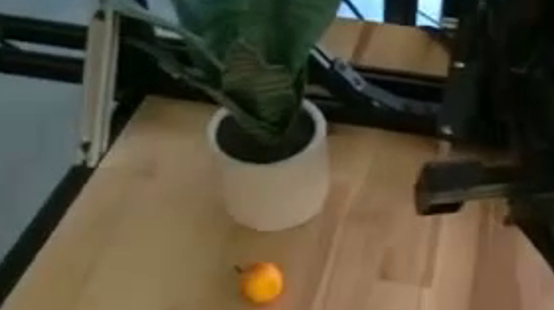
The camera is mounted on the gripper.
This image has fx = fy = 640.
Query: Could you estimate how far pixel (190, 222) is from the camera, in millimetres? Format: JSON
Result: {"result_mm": 582}
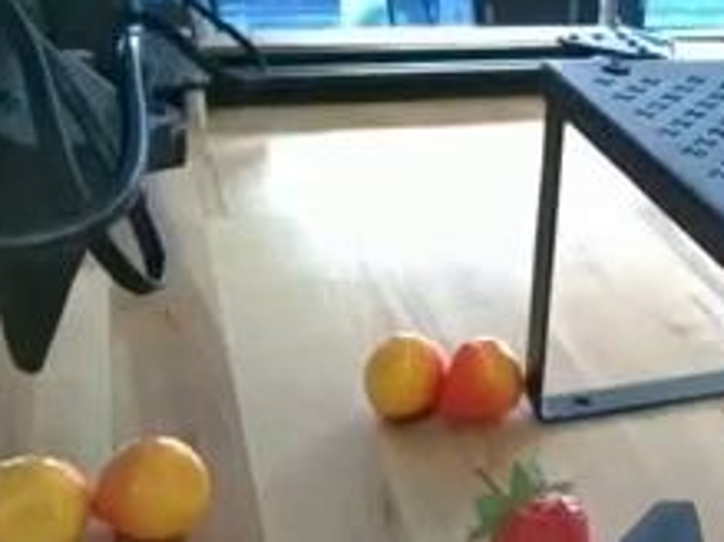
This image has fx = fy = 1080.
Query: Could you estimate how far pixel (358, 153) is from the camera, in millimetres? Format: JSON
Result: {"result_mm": 670}
